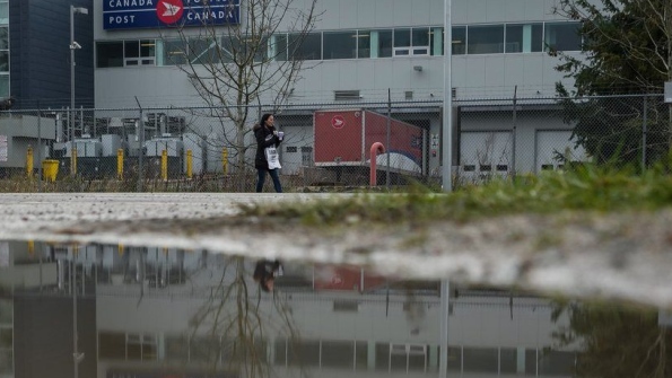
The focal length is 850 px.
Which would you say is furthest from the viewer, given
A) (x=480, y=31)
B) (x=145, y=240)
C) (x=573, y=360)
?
(x=480, y=31)

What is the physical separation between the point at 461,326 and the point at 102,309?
4.99 feet

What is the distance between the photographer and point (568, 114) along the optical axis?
942 inches

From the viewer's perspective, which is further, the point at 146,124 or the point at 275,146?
the point at 146,124

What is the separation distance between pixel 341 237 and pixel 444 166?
15480mm

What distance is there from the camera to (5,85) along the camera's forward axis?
44282mm

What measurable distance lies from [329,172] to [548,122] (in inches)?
689

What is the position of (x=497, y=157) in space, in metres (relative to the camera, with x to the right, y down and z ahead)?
(7.06, -1.40, 38.45)

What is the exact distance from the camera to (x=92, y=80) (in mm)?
46945

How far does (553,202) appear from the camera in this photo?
20.5 ft

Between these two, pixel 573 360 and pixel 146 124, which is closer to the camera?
pixel 573 360

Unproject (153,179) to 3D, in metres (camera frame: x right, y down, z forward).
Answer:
(-4.83, -0.24, 22.25)

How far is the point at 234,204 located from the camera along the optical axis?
996cm

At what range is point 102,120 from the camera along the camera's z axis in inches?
1392

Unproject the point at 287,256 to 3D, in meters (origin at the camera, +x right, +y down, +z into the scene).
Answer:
(-0.29, 0.41, 5.12)

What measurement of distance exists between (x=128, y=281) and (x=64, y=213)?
5123 mm

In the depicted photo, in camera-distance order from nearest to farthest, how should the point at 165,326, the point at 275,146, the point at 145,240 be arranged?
the point at 165,326 → the point at 145,240 → the point at 275,146

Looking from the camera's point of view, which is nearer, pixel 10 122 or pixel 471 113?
pixel 10 122

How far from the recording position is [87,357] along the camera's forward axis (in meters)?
2.81

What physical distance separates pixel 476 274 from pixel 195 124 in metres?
30.8

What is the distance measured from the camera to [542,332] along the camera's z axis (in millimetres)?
3139

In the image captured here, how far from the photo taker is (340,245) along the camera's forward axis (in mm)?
5444

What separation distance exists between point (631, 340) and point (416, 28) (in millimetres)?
39871
